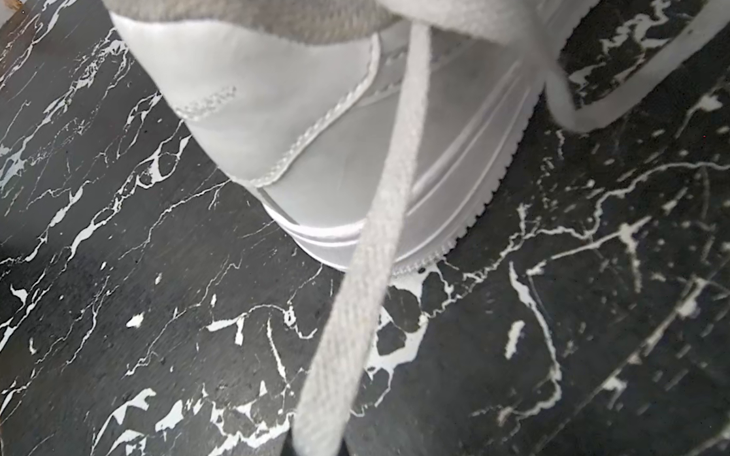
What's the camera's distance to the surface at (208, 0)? The camera is 7.0 cm from the surface at (208, 0).
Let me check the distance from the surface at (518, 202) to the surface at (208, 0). 11.7 cm or so.
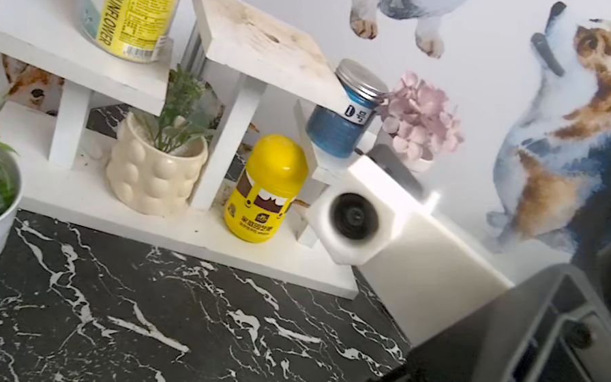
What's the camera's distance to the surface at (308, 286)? The camera is 60.4 cm from the surface at (308, 286).
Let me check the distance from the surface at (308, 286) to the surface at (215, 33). 32.4 cm or so.
